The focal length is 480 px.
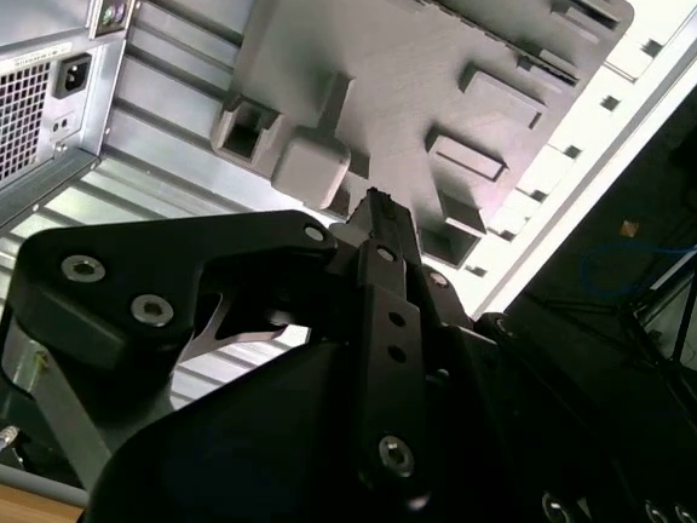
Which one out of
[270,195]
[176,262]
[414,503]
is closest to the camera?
[414,503]

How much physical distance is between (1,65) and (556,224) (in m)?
0.366

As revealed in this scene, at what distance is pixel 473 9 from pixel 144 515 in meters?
0.320

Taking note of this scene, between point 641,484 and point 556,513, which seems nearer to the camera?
point 556,513

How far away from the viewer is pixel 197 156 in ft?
1.189

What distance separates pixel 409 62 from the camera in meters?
0.311

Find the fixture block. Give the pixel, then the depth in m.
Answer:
[409,72], 0.315 m

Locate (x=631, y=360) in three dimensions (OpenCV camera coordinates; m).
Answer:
(0.876, 0.306, 1.484)

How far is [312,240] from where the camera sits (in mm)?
119

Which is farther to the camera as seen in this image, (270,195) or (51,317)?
(270,195)

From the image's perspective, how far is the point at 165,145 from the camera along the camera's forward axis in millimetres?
359

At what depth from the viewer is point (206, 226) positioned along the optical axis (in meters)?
0.101

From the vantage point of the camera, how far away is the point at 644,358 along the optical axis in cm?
117.2

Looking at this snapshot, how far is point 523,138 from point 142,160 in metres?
0.285

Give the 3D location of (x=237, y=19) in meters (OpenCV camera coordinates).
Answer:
(-0.073, -0.159, 0.309)

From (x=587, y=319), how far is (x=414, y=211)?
121.7cm

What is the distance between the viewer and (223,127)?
303 mm

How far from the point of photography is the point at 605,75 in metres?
0.316
